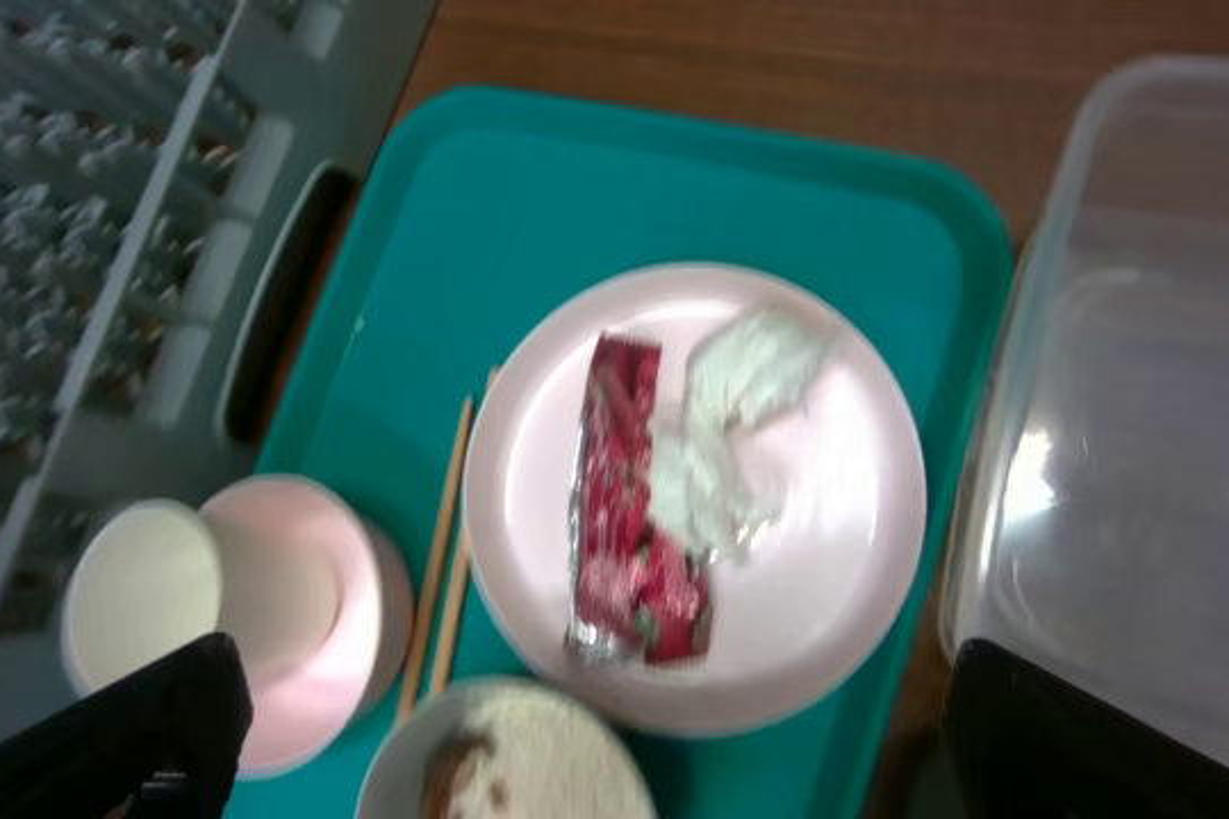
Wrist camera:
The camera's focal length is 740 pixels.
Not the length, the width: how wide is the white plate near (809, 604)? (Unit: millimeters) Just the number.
186
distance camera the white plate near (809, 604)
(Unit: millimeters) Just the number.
287
